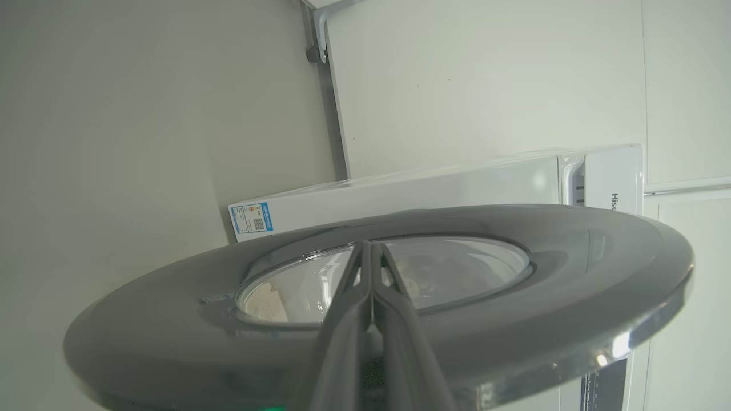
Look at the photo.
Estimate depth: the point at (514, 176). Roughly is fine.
Somewhere near 42cm.
